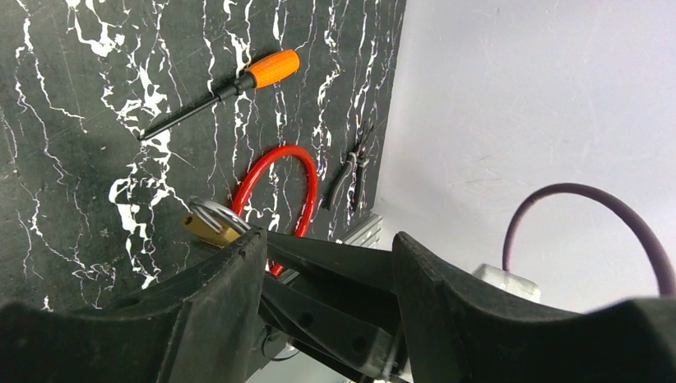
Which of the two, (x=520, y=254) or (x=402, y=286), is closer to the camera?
(x=402, y=286)

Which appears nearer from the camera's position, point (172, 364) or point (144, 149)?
point (172, 364)

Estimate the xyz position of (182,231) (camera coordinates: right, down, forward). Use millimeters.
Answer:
(-154, 40, 350)

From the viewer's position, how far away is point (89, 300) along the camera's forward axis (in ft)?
0.938

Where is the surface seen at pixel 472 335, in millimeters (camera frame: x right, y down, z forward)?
(24, 25, 62)

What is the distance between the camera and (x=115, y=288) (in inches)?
11.95

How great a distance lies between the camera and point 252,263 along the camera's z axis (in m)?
0.119

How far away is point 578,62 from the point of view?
55.6 centimetres

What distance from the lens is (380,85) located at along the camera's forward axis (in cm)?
63.8

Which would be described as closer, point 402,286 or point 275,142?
point 402,286

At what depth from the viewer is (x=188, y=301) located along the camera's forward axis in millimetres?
73

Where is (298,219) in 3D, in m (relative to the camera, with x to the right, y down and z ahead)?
(-0.059, 0.042, 0.534)

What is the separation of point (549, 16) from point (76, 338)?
69.6 cm

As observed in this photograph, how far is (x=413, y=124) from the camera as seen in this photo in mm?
713

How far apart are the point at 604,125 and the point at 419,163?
30.8 centimetres

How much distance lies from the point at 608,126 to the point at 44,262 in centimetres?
72.6

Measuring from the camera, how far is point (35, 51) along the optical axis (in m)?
0.211

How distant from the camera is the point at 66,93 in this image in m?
0.230

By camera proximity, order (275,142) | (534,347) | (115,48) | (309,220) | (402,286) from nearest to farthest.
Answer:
(534,347) → (402,286) → (115,48) → (275,142) → (309,220)

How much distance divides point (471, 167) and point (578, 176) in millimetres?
173

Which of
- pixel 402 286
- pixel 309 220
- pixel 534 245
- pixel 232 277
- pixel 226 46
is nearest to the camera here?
pixel 232 277

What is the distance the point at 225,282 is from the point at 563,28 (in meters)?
0.660

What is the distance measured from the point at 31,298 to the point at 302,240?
0.685 ft
